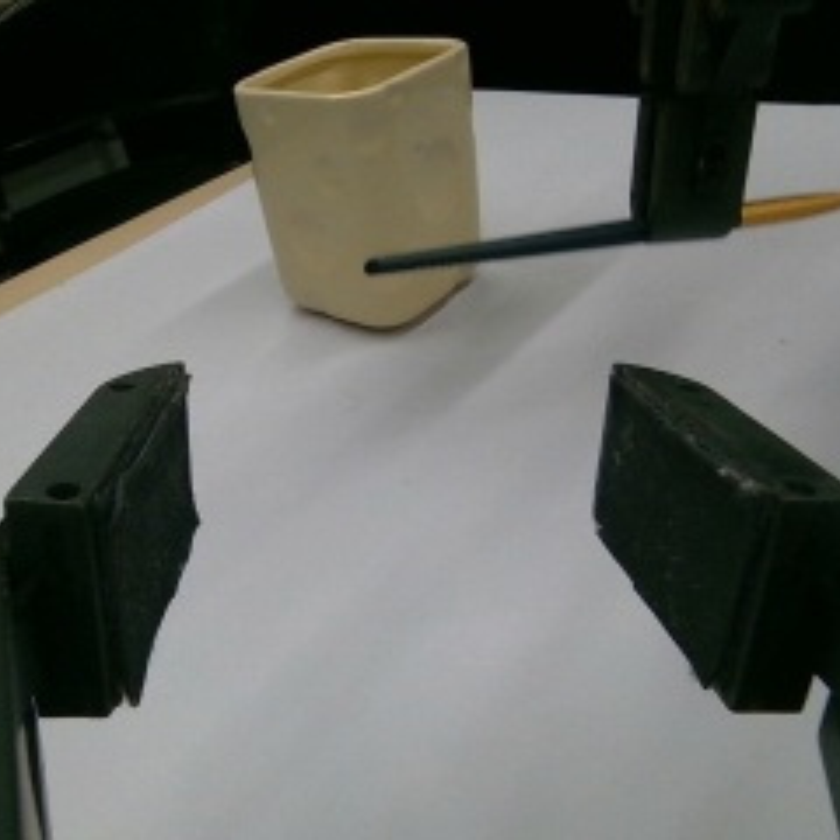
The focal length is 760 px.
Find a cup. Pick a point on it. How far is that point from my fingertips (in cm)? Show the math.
Where the fingertips would meet: at (416, 433), depth ≈ 11.2 cm
Cup: at (358, 113), depth ≈ 28.9 cm
Ahead = object depth - fingertip depth = 28.9 - 11.2 = 17.7 cm
Right of the fingertips ≈ -0.6 cm
Down from the fingertips ≈ -11.9 cm
Straight-line distance = sqrt(ahead^2 + right^2 + down^2) = sqrt(17.7^2 + (-0.6)^2 + (-11.9)^2) = 21.3 cm
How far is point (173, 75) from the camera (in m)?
1.06
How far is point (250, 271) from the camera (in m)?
0.44
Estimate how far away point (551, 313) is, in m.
0.35
